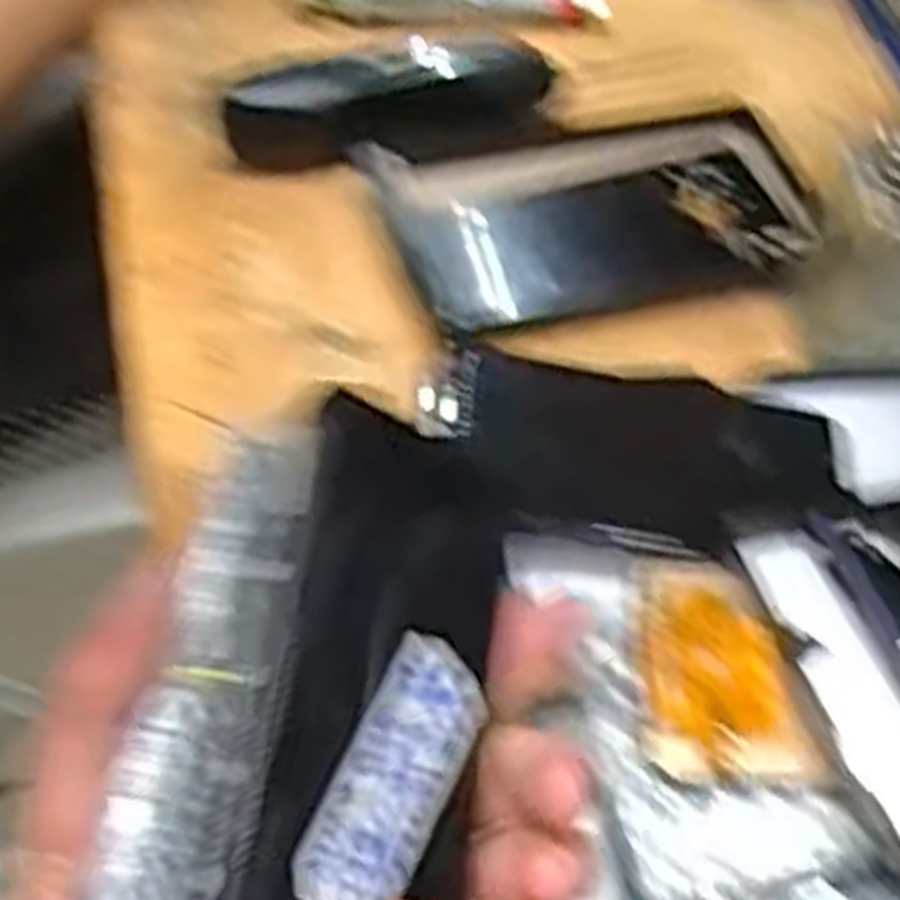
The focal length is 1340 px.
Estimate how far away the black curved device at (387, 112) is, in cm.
55.2
